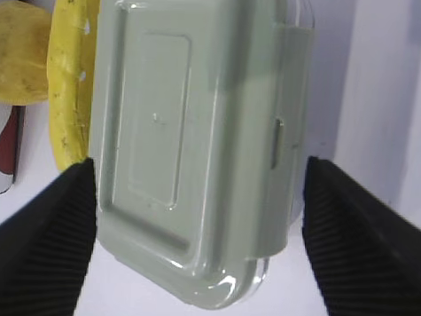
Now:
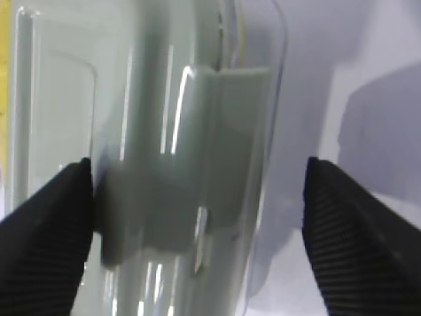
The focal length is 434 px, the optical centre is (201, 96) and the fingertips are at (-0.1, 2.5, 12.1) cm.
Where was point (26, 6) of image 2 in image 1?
out of view
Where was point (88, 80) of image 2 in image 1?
[183, 47]
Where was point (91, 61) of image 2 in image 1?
[187, 34]
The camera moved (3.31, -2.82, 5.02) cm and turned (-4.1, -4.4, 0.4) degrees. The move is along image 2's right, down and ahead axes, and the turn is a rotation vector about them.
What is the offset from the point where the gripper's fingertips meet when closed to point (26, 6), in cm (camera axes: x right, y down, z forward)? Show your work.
Same point in image 1: out of view, so can't triangulate
Estimated depth ~ 13.4 cm
Right of the camera = (x - centre x) * depth / focal length = (26 - 201) * 13.4 / 434 = -5.4 cm
Down from the camera = (y - centre y) * depth / focal length = (6 - 96) * 13.4 / 434 = -2.8 cm
Offset = (right, down, depth) - fingertips = (-5.4, -2.8, 13.4) - (-0.1, 2.5, 12.1) = (-5.3, -5.3, 1.3) cm
Is that point where the fingertips would close? no
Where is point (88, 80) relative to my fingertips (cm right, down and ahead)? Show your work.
Same point in image 1: (183, 47)
Lens distortion: small
Corrected for the turn = (183, 47) rotated by (4.1, 4.4, -0.4) degrees = (216, 15)
Parallax in x = 216 - 88 = 128 px
Pixels from centre = 216 - 201 = 15 px
Depth = (focal length * move right - pixels from centre * move ahead) / parallax = (434 * 3.31 - 15 * 5.02) / 128 = (1436.54 - 75.3) / 128 = 1361.24 / 128 = 10.6 cm
Right of the camera = (x - centre x) * depth / focal length = (88 - 201) * 10.6 / 434 = -2.8 cm
Down from the camera = (y - centre y) * depth / focal length = (80 - 96) * 10.6 / 434 = -0.4 cm
Offset = (right, down, depth) - fingertips = (-2.8, -0.4, 10.6) - (-0.1, 2.5, 12.1) = (-2.7, -2.9, -1.5) cm
Is that point where the fingertips would close? no
